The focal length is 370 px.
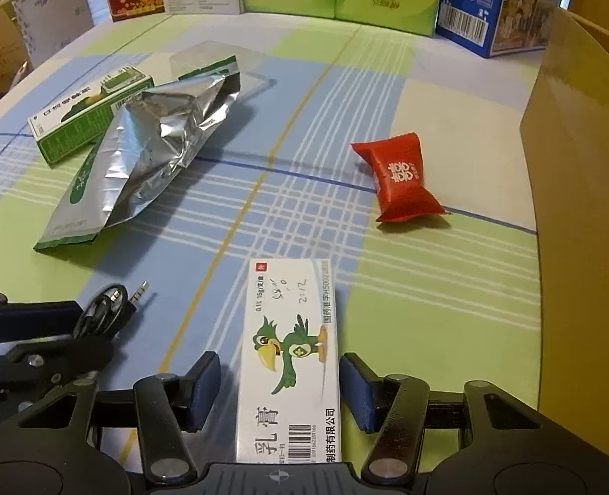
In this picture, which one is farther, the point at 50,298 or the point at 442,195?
the point at 442,195

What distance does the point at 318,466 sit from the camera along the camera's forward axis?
0.06 meters

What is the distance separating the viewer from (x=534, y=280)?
20.1cm

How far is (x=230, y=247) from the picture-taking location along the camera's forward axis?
8.29 inches

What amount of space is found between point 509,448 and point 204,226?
0.649ft

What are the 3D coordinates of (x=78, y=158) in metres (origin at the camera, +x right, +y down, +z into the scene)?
(-0.187, -0.078, 0.267)

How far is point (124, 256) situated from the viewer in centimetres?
20.5

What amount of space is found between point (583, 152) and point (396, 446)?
0.634 feet

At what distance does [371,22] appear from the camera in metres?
0.42

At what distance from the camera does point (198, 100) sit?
25.0 cm

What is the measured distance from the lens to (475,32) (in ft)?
1.25

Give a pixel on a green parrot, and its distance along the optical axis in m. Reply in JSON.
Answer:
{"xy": [290, 350], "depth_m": 0.131}

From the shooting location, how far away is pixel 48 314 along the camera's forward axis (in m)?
0.14

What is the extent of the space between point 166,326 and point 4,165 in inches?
10.43

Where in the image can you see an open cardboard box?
[603, 226]

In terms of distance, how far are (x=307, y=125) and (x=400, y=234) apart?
121 millimetres

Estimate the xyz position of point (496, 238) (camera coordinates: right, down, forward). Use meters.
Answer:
(0.124, -0.008, 0.219)

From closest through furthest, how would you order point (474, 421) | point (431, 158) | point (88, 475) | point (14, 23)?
point (88, 475), point (474, 421), point (431, 158), point (14, 23)

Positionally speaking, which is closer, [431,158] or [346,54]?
[431,158]
